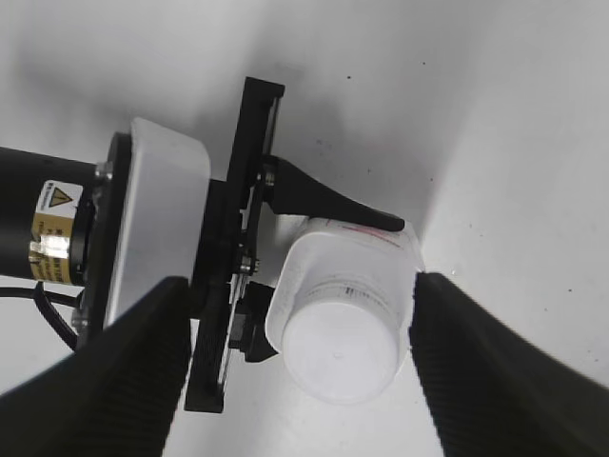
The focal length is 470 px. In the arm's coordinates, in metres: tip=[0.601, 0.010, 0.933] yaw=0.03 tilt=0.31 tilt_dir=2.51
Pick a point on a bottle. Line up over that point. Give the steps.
Bottle: pixel (357, 262)
Spot straight below the gripper: (337, 242)
Gap right in the image ≈ 0.009 m
Gap up in the image ≈ -0.005 m
Image right, in the arm's axes = (cos(yaw), sin(yaw)) = (cos(0.03), sin(0.03)) = (1.000, 0.030)
Image up, in the arm's axes = (-sin(yaw), cos(yaw)) = (-0.030, 1.000)
Move = gap right × image right + gap up × image up = 0.009 × (1.000, 0.030) + (-0.005) × (-0.030, 1.000) = (0.009, -0.005) m
Target = tip + move = (0.601, 0.010) + (0.009, -0.005) = (0.610, 0.005) m
Length of the move = √(0.009² + (-0.005)²) = 0.010 m
Already lined up (within 0.02 m)? 0.010 < 0.02, so yes
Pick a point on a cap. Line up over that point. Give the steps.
Cap: pixel (341, 349)
Spot straight below the gripper: (337, 242)
Gap right in the image ≈ 0.007 m
Gap up in the image ≈ -0.026 m
Image right, in the arm's axes = (cos(yaw), sin(yaw)) = (cos(0.03), sin(0.03)) = (1.000, 0.030)
Image up, in the arm's axes = (-sin(yaw), cos(yaw)) = (-0.030, 1.000)
Move = gap right × image right + gap up × image up = 0.007 × (1.000, 0.030) + (-0.026) × (-0.030, 1.000) = (0.008, -0.026) m
Target = tip + move = (0.601, 0.010) + (0.008, -0.026) = (0.609, -0.016) m
Length of the move = √(0.008² + (-0.026)²) = 0.027 m
Already lined up (within 0.02 m)? 0.027 ≥ 0.02, so no
